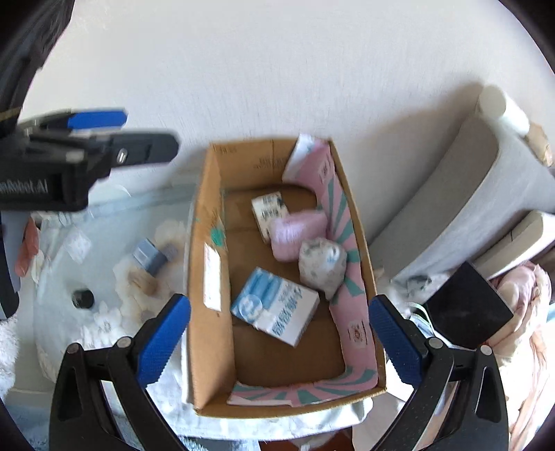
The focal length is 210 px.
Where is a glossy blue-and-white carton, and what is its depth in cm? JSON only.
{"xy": [277, 308], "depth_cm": 21.5}
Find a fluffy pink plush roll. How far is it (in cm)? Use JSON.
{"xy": [297, 234], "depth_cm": 25.1}
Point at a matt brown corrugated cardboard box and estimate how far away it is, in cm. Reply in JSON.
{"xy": [211, 277], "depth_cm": 20.5}
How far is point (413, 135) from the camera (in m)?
0.294
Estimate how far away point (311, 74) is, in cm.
20.4
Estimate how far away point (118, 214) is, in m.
0.313
